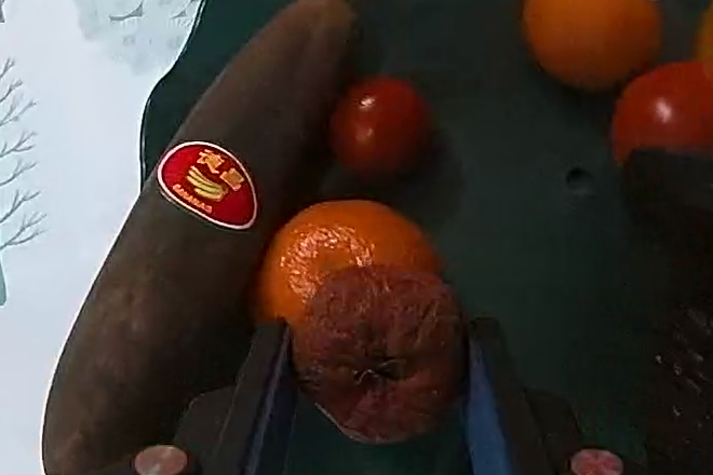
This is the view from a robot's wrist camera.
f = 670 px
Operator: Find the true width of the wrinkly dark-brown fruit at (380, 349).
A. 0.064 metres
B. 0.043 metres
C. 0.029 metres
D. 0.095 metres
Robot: C
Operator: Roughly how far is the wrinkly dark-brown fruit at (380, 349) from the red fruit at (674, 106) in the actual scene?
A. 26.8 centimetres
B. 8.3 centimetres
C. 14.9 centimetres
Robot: B
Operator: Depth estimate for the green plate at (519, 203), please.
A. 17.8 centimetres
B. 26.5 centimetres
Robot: A
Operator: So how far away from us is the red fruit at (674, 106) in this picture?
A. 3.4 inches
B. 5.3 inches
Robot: B
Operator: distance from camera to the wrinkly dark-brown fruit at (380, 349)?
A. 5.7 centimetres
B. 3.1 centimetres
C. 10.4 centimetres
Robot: C
